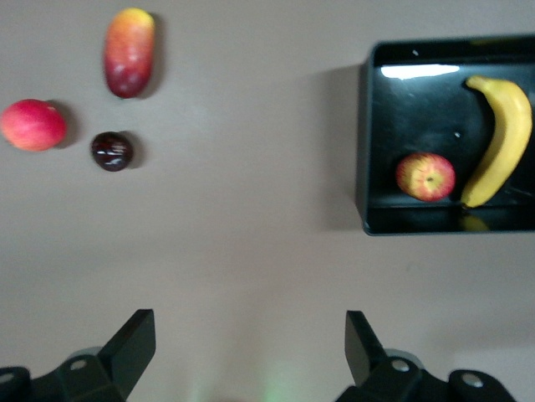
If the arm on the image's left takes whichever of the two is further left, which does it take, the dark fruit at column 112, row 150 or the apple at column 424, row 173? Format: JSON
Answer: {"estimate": "the dark fruit"}
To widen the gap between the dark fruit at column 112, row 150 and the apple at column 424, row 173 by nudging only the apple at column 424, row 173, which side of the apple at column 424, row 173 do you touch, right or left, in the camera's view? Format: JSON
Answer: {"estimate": "left"}
